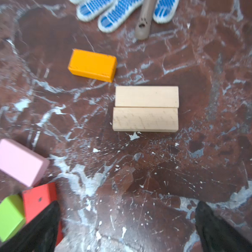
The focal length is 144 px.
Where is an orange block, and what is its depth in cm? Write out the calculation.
Position in the image: (92, 65)
Opposite edges: (70, 60), (116, 70)
Apparent span = √((116 - 70)² + (70 - 60)²) = 47 px
Real span ≈ 6.2 cm
Distance from the camera = focal length × real span / apparent span = 144 × 6.2 / 47 = 19.0 cm
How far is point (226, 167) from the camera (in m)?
0.17
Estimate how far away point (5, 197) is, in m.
0.17
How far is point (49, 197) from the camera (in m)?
0.16
